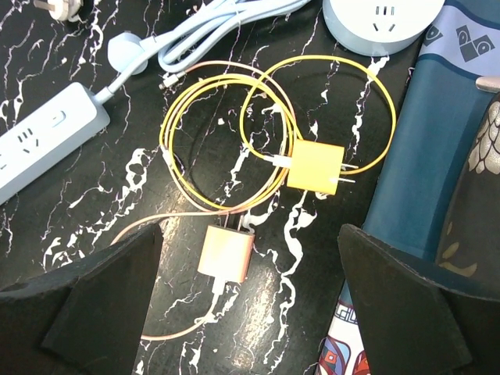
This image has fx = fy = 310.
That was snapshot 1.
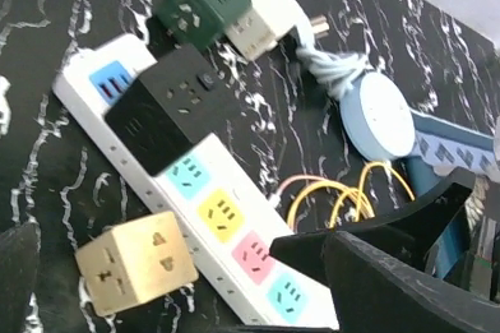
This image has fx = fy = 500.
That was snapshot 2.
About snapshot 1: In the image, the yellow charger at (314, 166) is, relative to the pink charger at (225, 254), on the right.
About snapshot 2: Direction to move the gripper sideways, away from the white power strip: left.
